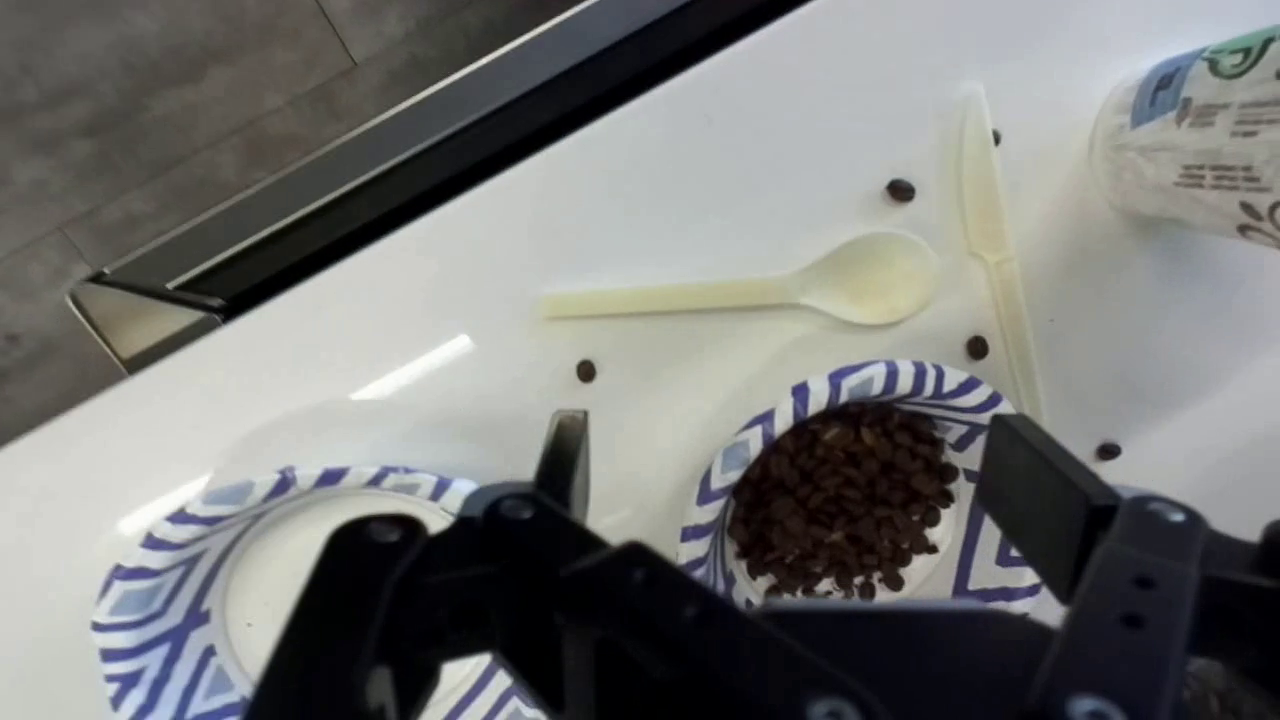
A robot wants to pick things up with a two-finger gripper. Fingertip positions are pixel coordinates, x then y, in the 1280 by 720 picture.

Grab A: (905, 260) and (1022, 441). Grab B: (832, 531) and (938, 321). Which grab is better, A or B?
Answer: B

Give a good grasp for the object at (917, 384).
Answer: [[753, 363], [878, 520]]

